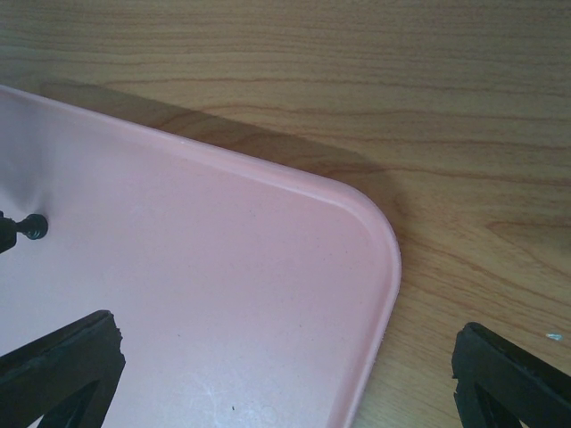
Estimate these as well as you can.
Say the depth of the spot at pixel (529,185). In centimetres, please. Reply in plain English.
Measured from the camera, the spot at pixel (529,185) is 12.6 cm away.

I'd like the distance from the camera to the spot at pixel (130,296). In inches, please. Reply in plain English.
The range from the camera to the spot at pixel (130,296) is 7.4 in.

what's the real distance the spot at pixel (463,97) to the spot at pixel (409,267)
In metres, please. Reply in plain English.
From the spot at pixel (463,97) to the spot at pixel (409,267) it is 0.070 m.

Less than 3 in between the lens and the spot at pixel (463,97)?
No.

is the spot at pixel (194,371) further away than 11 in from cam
No.

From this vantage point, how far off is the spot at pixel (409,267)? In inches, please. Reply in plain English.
From the lens, the spot at pixel (409,267) is about 5.5 in away.

